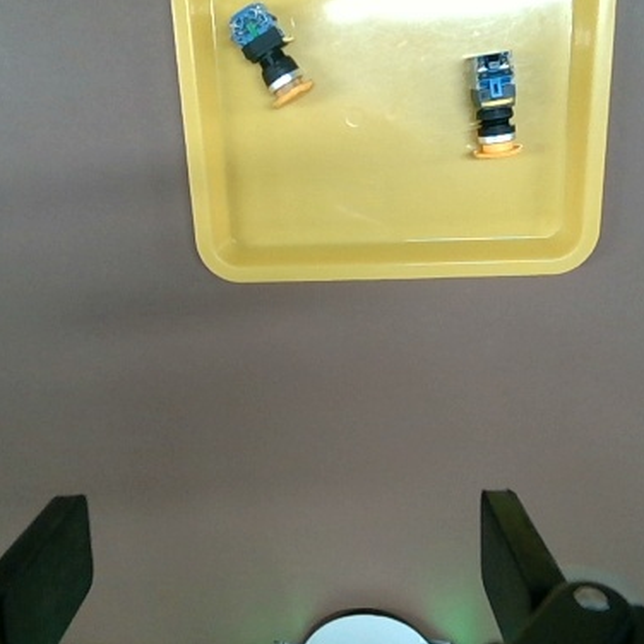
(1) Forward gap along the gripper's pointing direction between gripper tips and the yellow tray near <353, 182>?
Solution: 410mm
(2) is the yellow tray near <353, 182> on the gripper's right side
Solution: yep
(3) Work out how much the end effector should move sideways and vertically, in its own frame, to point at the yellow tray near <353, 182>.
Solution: 35mm to the right and 81mm up
